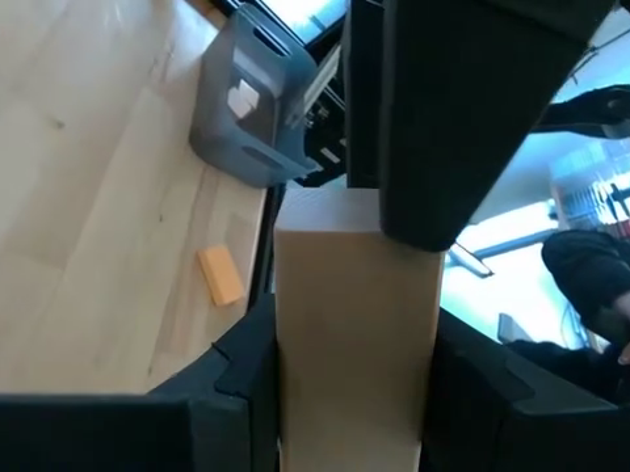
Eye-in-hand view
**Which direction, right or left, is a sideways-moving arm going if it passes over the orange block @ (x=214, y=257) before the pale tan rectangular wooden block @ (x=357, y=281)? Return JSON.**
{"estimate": "right"}

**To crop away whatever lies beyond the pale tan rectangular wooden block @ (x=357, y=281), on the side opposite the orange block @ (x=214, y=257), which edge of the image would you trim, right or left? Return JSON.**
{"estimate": "right"}

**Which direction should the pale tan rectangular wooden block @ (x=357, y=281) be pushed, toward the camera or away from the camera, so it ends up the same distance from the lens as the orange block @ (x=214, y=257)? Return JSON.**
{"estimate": "away from the camera"}

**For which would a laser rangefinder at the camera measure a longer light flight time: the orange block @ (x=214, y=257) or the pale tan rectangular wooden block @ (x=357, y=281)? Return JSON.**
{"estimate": "the orange block"}

